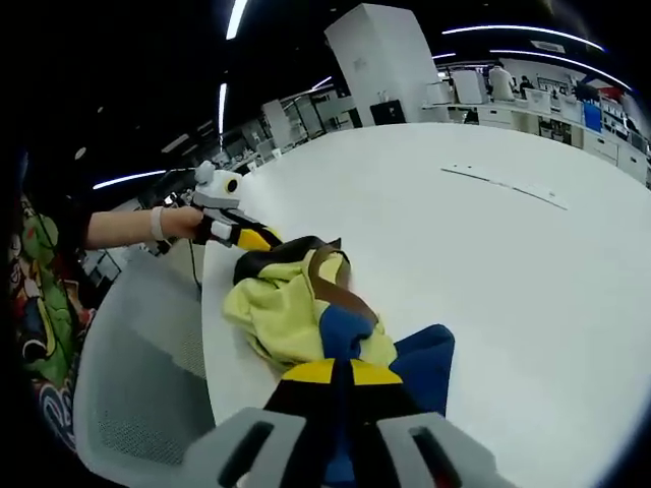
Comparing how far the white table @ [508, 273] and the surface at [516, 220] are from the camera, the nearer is the white table @ [508, 273].
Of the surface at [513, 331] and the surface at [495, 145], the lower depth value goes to the surface at [513, 331].
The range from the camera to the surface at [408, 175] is 42.7 cm.
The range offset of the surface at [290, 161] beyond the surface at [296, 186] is 46.9 cm.
